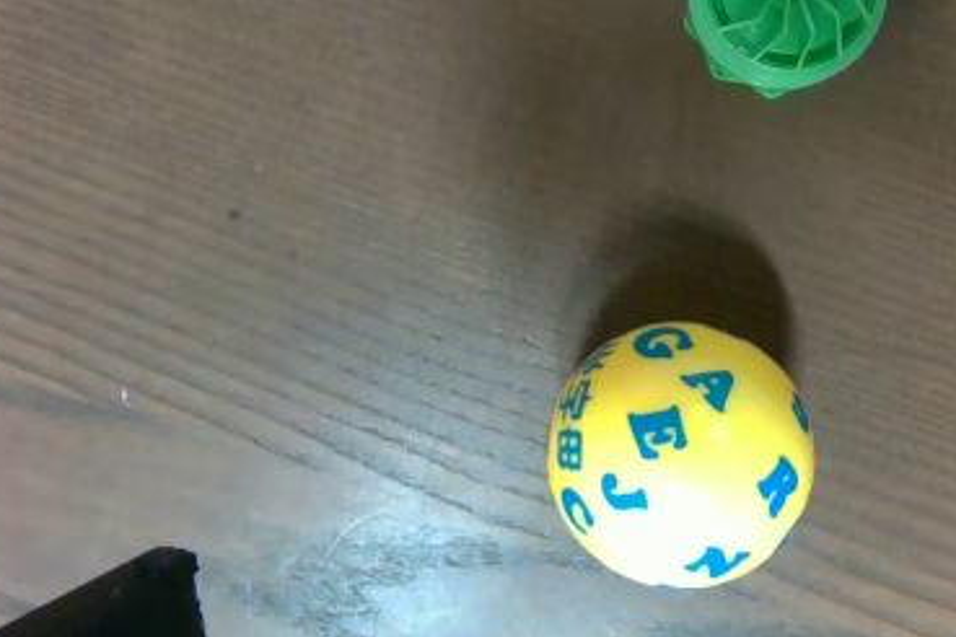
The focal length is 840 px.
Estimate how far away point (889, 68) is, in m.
0.244
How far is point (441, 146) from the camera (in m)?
0.242
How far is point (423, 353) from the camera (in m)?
0.244
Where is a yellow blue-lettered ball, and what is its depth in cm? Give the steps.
Pixel: (680, 464)
Opposite edges: (556, 415), (807, 499)
Size in pixels = √((807 − 556)² + (499 − 415)²) = 265 px
Real size ≈ 6.1 cm
Distance from the camera = focal length × real size ÷ size in pixels = 840 × 6.1 ÷ 265 = 19.3 cm
